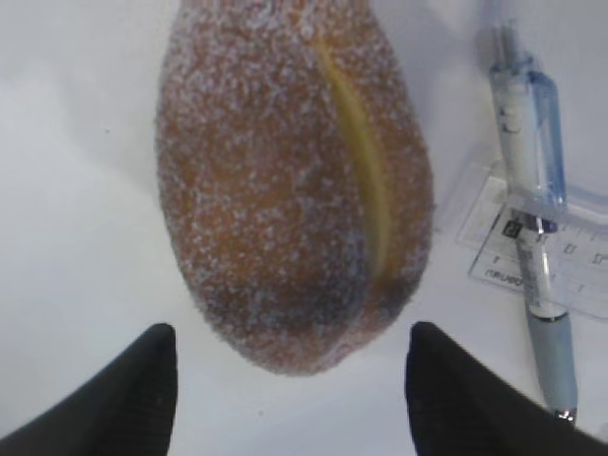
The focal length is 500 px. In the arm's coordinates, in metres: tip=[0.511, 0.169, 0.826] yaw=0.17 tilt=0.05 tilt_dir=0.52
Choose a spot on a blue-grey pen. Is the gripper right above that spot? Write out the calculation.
Blue-grey pen: at (537, 203)
Going straight down, the gripper lands at: (293, 358)
Gap right in the picture ≈ 0.078 m
Gap up in the picture ≈ 0.025 m
Picture right, in the arm's axes = (cos(yaw), sin(yaw)) = (cos(0.17), sin(0.17)) = (0.986, 0.169)
Picture up, in the arm's axes = (-sin(yaw), cos(yaw)) = (-0.169, 0.986)
Move = gap right * picture right + gap up * picture up = 0.078 * (0.986, 0.169) + 0.025 * (-0.169, 0.986) = (0.073, 0.038) m
Target = tip + move = (0.511, 0.169) + (0.073, 0.038) = (0.584, 0.207) m
Length of the move = sqrt(0.073^2 + 0.038^2) = 0.082 m
Lined up (within 0.02 m)? 0.082 >= 0.02, so no
